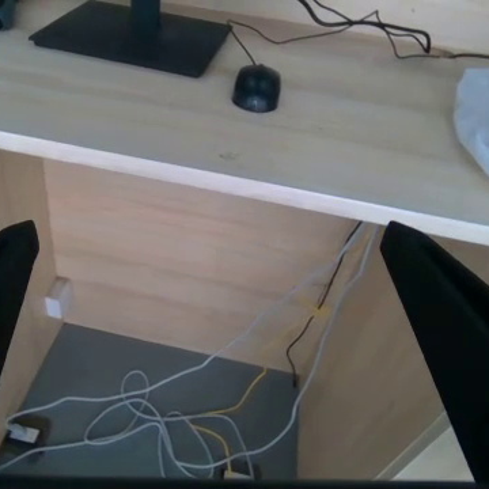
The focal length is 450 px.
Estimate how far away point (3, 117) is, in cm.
40.2
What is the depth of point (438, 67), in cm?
62.4
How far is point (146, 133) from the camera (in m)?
0.408
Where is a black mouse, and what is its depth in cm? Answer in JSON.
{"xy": [257, 82], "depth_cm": 46.3}
